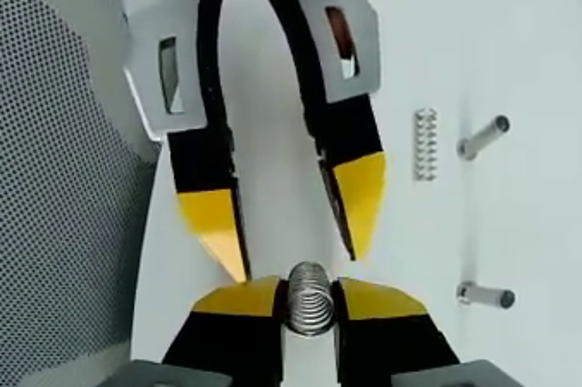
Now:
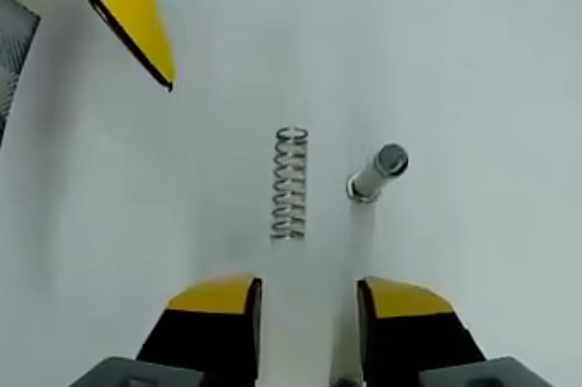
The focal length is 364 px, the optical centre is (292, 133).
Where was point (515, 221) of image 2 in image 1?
[557, 179]
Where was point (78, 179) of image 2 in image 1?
[266, 140]
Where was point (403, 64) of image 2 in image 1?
[486, 74]
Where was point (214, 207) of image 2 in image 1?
hidden
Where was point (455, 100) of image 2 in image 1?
[518, 100]
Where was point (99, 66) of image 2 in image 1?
[273, 57]
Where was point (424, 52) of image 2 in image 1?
[498, 67]
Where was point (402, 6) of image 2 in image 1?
[483, 34]
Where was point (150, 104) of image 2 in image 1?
hidden
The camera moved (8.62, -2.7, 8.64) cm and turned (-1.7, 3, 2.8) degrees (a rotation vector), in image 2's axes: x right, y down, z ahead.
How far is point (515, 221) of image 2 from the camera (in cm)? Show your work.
In image 1: (557, 179)
Lens distortion: too large to triangulate
Depth by eye ≈ 16.8 cm
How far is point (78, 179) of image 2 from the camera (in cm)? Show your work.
In image 1: (266, 140)
Lens distortion: too large to triangulate
Depth by eye ≈ 17.5 cm
